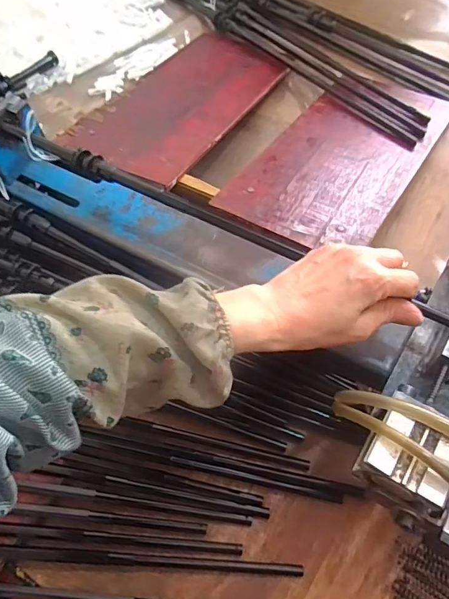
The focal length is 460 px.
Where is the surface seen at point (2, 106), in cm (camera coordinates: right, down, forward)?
(-23.7, -20.5, 50.3)

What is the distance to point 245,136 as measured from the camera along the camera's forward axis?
26.39 inches

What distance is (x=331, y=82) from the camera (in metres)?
0.671

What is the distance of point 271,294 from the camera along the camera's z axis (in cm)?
32.5

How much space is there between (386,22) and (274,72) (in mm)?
233

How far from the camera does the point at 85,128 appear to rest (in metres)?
0.583

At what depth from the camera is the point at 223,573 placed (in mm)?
391

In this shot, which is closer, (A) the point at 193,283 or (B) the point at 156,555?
(A) the point at 193,283

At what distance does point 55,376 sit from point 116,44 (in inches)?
28.07

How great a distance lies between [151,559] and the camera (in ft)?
1.307

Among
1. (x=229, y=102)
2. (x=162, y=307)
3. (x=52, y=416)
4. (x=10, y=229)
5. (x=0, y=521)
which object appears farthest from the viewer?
(x=229, y=102)

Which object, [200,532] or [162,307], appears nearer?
[162,307]

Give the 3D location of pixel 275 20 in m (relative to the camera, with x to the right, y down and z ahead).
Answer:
(0.081, -0.445, 0.758)

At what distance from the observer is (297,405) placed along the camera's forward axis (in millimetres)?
440

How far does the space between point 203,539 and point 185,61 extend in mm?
650

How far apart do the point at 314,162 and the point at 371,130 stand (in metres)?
0.108

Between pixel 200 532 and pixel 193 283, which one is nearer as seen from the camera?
pixel 193 283

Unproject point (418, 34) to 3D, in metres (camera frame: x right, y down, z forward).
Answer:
(0.306, -0.418, 0.746)

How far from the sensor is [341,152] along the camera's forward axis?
564mm

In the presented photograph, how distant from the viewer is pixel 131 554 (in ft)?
1.312

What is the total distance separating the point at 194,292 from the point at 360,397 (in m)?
0.134

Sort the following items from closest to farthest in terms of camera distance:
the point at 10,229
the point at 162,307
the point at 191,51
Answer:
1. the point at 162,307
2. the point at 10,229
3. the point at 191,51

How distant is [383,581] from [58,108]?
0.757 metres
